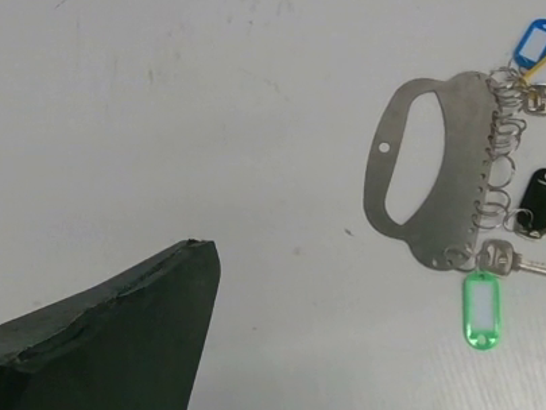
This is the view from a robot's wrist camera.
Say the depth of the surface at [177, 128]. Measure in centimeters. 44.2 cm
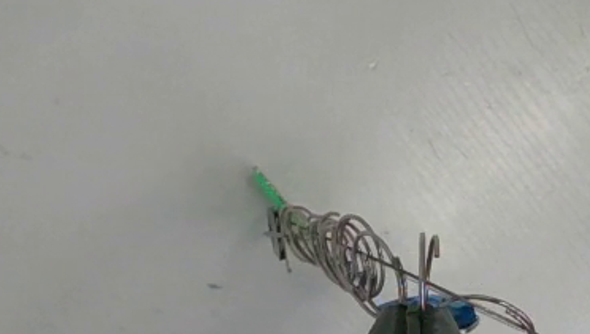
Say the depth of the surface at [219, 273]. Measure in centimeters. 35.7 cm
